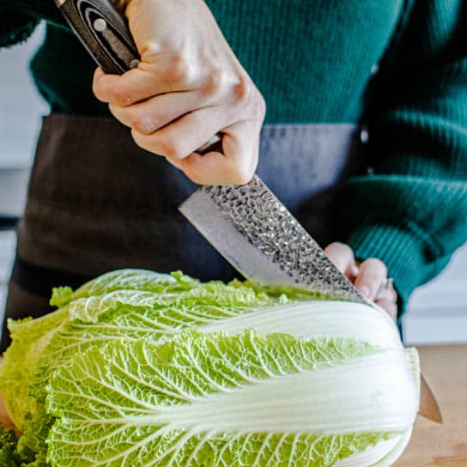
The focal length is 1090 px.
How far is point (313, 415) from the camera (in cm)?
58.8
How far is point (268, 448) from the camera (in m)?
0.583
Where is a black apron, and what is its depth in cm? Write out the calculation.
Location: (143, 202)
Edges: (17, 233), (362, 155)
Apparent span = sqrt((362 - 17)**2 + (233 - 155)**2) = 354 px
Actual span ~ 25.2 cm
Distance = focal length * actual span / apparent span = 1090 * 25.2 / 354 = 77.6 cm
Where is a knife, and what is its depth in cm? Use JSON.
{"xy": [221, 208], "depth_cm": 68.0}
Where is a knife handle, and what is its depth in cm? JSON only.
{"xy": [104, 31], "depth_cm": 60.4}
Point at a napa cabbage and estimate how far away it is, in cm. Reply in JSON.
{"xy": [197, 397], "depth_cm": 58.2}
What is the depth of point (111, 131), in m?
0.763
